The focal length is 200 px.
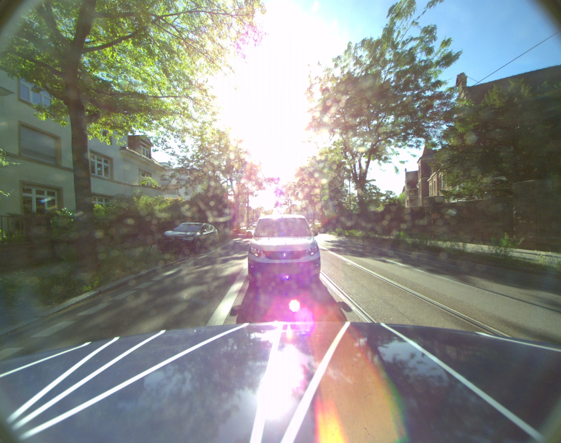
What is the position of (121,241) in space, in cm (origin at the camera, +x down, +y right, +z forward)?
(96, -863, 1060)

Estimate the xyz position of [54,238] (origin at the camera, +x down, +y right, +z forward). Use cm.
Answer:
(55, -846, 733)

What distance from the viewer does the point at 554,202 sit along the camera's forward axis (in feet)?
23.7

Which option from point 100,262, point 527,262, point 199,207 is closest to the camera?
point 100,262

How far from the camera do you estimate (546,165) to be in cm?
1138

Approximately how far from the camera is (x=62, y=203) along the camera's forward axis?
491 inches

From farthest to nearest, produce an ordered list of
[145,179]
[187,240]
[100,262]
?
[145,179] → [187,240] → [100,262]

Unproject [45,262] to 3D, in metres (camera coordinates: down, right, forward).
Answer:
(1.39, -8.53, 7.13)

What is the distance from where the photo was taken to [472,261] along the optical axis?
22.9 ft

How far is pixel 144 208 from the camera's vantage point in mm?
17579

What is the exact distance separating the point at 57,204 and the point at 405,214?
24.0 metres

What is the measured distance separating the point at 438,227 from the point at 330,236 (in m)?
9.98

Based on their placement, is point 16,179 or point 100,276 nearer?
point 100,276

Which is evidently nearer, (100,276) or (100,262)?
(100,276)

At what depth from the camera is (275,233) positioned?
669cm

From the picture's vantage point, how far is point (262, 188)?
38.3 meters

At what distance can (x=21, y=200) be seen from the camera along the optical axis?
1042cm

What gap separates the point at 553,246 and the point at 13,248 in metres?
18.6

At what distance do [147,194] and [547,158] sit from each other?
28.2 meters

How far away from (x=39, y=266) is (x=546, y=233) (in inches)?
733

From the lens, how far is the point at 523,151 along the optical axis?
426 inches

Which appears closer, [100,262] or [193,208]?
[100,262]

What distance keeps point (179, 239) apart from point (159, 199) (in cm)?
1183
